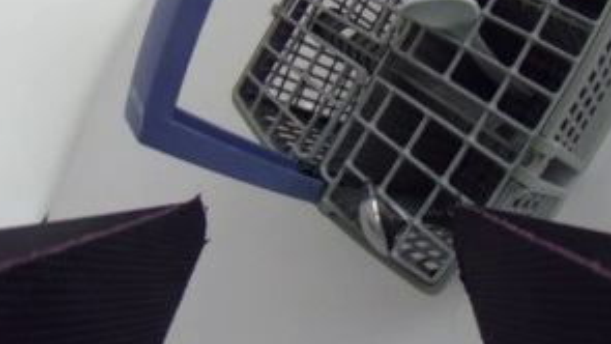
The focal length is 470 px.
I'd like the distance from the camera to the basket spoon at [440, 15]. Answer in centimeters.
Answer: Its depth is about 15.2 cm.
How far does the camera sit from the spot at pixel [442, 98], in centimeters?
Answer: Depth: 16.5 cm.
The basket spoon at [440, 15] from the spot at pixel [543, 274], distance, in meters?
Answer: It comes to 0.113 m.
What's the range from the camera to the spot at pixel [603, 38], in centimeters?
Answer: It's 12.8 cm away.
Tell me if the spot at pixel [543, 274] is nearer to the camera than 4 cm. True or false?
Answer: false
